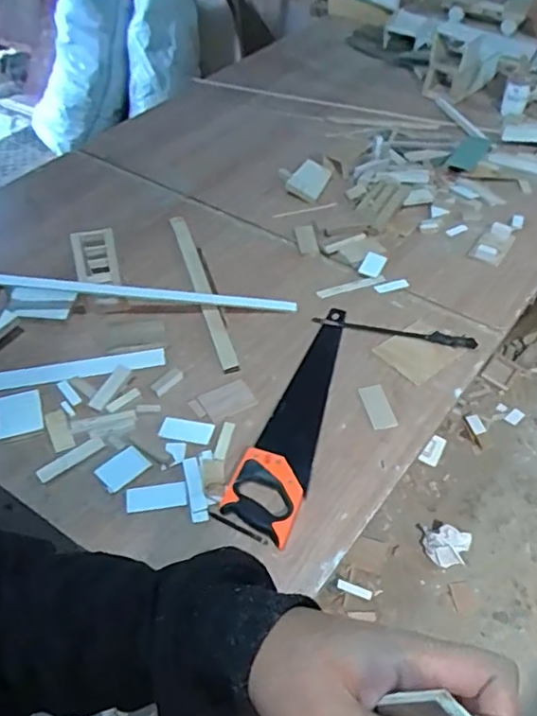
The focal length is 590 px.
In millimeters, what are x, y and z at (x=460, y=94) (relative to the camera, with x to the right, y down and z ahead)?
(583, -782, 1882)

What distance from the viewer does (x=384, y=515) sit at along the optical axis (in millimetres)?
1706

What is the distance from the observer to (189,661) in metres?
0.275

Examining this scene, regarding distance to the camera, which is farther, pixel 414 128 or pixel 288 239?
pixel 414 128

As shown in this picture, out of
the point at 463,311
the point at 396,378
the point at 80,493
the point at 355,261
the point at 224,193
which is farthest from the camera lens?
the point at 224,193

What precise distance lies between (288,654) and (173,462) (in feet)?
2.399

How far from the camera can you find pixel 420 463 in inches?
70.77

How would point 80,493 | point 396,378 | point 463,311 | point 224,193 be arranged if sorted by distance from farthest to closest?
point 224,193 → point 463,311 → point 396,378 → point 80,493

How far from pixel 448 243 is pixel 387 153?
39.7 centimetres

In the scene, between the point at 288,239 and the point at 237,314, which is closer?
the point at 237,314

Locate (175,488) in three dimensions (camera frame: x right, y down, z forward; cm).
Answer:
(-14.7, 20.9, 92.3)

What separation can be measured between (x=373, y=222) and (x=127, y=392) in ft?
2.296

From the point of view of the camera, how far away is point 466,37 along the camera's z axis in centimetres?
184.1

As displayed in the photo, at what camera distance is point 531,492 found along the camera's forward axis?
5.746ft

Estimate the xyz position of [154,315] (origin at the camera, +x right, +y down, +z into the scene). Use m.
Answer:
(-0.229, -0.080, 1.233)

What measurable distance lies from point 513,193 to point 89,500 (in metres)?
1.227

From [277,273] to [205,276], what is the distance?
16.5 cm

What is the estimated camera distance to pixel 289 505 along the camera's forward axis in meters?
0.879

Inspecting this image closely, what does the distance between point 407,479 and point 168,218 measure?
1014 mm

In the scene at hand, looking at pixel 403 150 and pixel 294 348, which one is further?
pixel 403 150

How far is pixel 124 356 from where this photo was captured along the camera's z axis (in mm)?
1143

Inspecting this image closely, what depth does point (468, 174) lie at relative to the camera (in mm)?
1548

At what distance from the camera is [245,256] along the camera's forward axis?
1.388m
